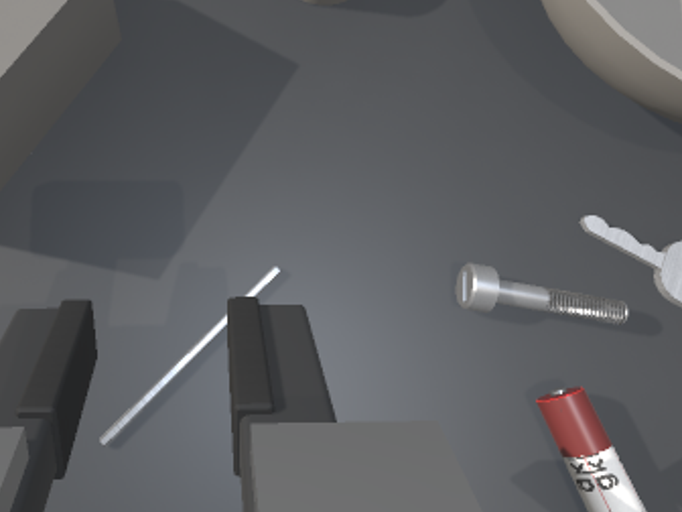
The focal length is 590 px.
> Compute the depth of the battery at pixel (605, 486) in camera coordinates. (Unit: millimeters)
201
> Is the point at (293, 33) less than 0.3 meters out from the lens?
Yep
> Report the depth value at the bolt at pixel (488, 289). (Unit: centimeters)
20.7
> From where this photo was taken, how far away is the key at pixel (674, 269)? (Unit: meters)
0.237
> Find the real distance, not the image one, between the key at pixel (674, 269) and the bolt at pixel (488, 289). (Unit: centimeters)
7.3
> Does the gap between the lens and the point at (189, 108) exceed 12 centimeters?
Yep
